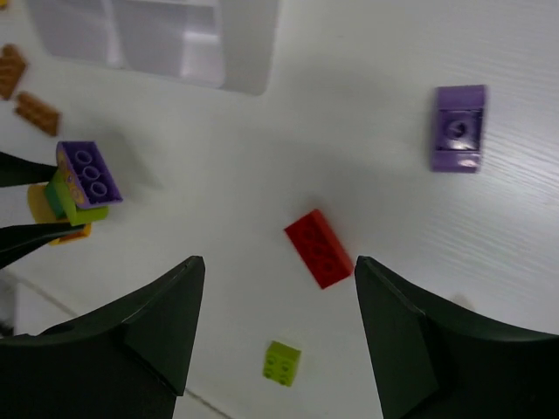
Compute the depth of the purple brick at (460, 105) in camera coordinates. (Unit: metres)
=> ~0.235 metres
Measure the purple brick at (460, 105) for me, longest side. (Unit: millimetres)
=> ~59 millimetres
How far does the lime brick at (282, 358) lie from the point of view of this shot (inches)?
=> ~13.3 inches
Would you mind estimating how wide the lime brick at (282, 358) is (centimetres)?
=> ~3.2 centimetres
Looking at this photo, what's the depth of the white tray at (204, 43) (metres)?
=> ~0.317 metres
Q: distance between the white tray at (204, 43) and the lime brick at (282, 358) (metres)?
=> ~0.310 metres
